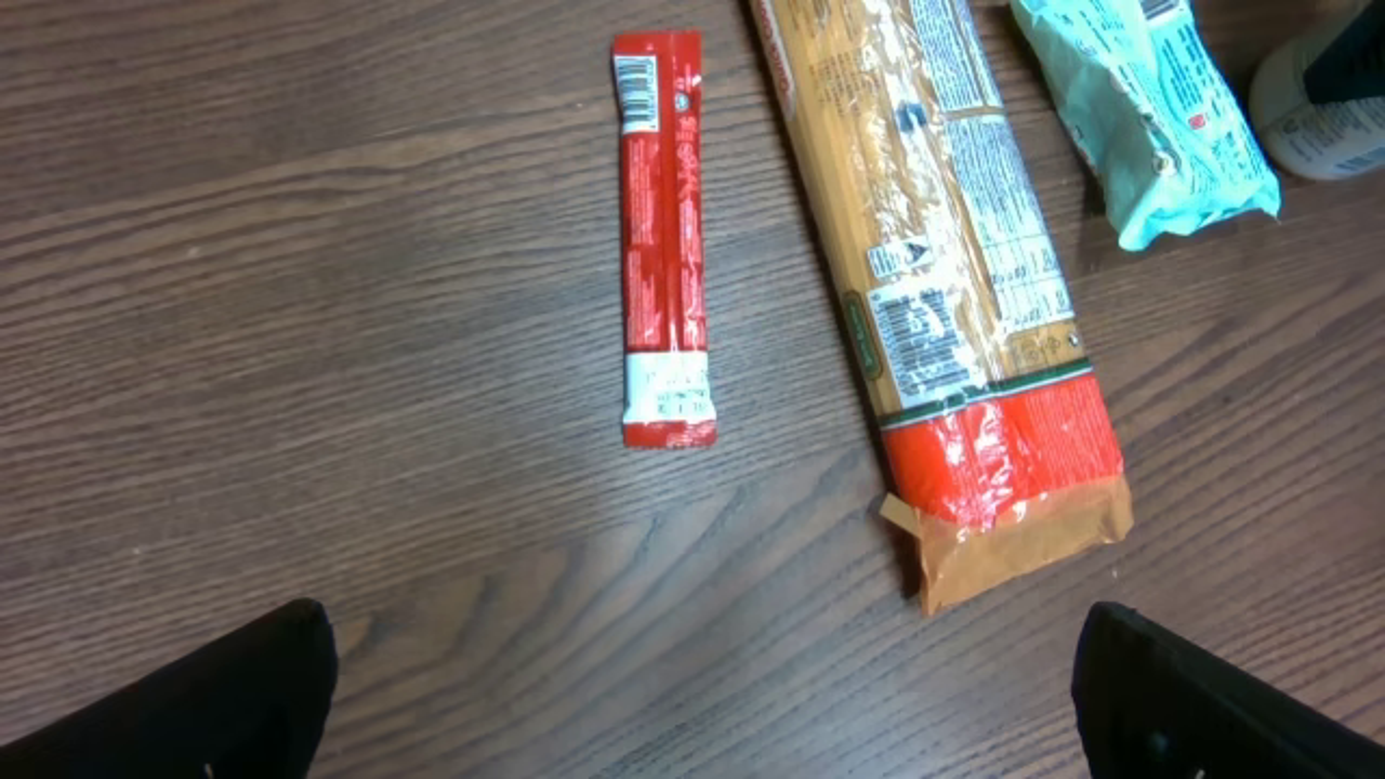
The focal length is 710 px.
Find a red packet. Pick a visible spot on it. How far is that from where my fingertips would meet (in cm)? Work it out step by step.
Where the fingertips would meet: at (687, 640), depth ≈ 9.5 cm
Red packet: at (671, 414), depth ≈ 25.0 cm
Ahead = object depth − fingertip depth = 25.0 − 9.5 = 15.5 cm
Right of the fingertips ≈ -0.7 cm
Down from the fingertips ≈ -2.6 cm
Total distance = √(ahead² + right² + down²) = √(15.5² + (-0.7)² + (-2.6)²) = 15.7 cm
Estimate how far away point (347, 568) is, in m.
0.234
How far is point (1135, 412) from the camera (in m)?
0.287
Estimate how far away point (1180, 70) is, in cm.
27.6
